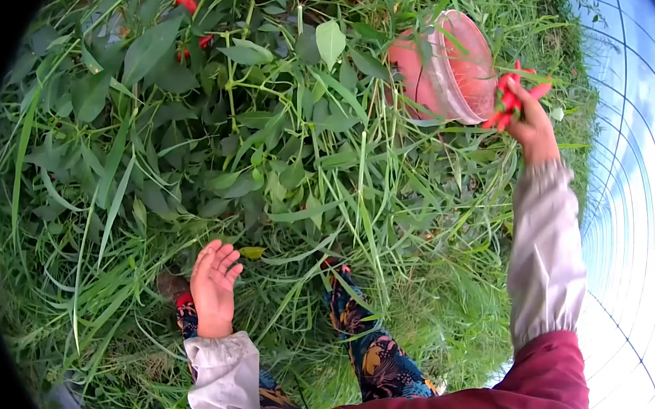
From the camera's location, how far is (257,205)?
0.463 metres

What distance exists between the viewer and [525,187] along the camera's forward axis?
0.258 meters

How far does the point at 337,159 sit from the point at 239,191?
16.8 centimetres

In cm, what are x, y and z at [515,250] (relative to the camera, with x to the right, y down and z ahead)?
(25.6, 6.2, 25.1)

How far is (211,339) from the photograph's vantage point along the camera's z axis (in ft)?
0.967

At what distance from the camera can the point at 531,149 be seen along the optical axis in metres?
0.256

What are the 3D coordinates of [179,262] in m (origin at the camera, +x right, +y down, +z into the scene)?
(-0.507, 0.192, 0.691)

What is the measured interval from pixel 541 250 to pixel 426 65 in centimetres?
40.8

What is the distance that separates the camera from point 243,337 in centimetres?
32.1

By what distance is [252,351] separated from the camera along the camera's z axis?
319 mm

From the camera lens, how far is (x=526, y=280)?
0.210 meters

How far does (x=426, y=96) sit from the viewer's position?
485 mm

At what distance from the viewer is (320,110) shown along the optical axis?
30.2 centimetres

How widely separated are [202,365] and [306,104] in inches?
15.66

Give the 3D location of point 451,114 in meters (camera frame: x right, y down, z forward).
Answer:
(0.276, -0.207, 0.463)
